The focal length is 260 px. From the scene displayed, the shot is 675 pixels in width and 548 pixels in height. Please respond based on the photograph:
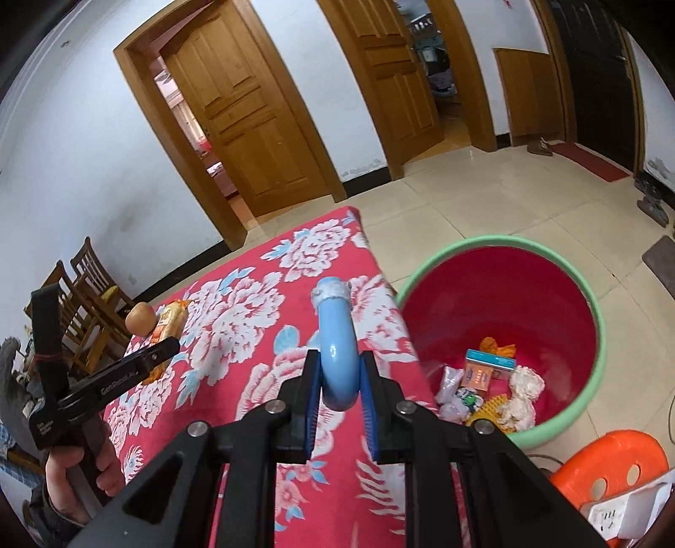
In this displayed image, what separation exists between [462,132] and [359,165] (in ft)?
4.742

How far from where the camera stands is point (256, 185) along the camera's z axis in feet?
6.551

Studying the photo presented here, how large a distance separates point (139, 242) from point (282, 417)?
237.9 centimetres

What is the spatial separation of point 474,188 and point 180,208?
2.027 metres

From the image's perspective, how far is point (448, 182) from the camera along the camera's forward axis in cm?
146.6

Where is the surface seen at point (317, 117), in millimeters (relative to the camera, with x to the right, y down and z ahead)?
(-140, -1116, 1376)

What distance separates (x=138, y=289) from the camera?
199.2 cm

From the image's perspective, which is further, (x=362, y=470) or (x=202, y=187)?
(x=202, y=187)

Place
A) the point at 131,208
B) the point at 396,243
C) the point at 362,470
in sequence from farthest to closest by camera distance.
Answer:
the point at 131,208 > the point at 396,243 > the point at 362,470

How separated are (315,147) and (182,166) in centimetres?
94.4

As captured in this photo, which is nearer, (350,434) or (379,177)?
(350,434)

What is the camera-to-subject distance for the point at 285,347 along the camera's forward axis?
261 mm

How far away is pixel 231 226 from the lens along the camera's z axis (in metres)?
1.851

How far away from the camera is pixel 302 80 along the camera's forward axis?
3.901 feet

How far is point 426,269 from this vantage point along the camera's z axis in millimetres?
301

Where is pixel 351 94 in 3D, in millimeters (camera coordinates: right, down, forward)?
(80, -1257, 1289)

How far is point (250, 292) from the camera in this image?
0.362 m
